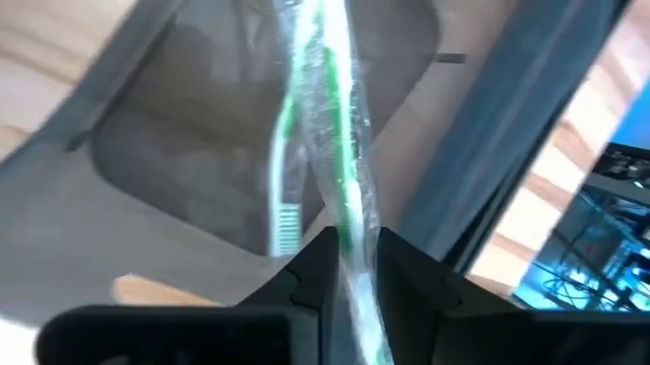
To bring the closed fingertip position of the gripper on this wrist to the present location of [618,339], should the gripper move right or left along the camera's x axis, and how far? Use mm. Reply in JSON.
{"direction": "right", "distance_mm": 21}

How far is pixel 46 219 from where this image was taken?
145mm

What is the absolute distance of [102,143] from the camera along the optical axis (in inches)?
5.68

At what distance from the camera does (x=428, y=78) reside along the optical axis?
0.203m

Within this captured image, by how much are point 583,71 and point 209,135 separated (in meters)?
0.263

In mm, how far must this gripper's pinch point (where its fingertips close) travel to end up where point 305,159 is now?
80

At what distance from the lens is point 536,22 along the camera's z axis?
22.2 centimetres

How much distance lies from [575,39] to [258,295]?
28.4 cm

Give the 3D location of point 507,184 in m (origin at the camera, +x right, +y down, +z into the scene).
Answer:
(0.136, 0.000, 0.246)

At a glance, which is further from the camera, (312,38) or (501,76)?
(501,76)

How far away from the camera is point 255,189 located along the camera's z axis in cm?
18.1

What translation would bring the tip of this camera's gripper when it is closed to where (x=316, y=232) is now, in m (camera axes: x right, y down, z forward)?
(-0.016, 0.011, 0.095)

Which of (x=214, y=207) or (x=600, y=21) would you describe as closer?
(x=214, y=207)

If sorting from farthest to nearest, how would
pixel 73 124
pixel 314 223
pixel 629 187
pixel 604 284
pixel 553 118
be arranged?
pixel 604 284
pixel 629 187
pixel 553 118
pixel 314 223
pixel 73 124

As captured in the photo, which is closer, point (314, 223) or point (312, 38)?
point (312, 38)

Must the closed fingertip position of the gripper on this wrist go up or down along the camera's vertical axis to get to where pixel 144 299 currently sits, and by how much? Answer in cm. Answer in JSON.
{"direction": "down", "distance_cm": 4.4}

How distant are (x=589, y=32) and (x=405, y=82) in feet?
0.494

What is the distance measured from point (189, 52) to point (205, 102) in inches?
0.90

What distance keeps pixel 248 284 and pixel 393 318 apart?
0.135m

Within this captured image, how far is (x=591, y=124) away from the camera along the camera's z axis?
0.296m

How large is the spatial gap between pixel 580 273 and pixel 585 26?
237.5cm

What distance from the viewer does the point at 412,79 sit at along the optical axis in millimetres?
199

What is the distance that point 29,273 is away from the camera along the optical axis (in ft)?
0.492

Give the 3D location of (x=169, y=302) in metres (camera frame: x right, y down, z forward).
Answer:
(-0.087, 0.066, 0.183)

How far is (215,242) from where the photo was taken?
0.598 ft

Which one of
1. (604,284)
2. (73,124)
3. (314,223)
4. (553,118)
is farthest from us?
(604,284)

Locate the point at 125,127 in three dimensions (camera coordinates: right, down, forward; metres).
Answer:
(-0.089, -0.026, 0.146)
